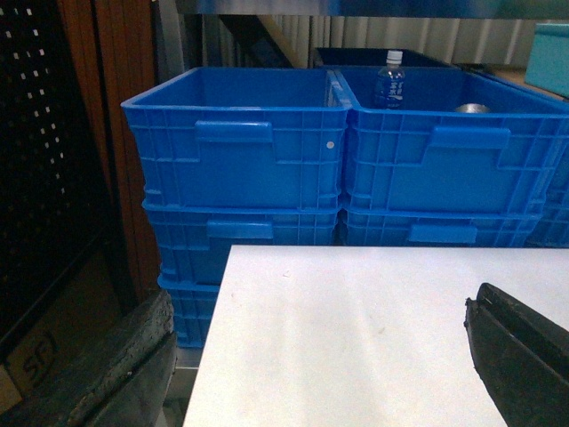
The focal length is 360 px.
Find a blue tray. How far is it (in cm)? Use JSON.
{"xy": [228, 137], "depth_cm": 48.5}
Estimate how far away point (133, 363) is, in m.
0.082
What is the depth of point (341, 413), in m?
0.331
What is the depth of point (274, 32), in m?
1.338
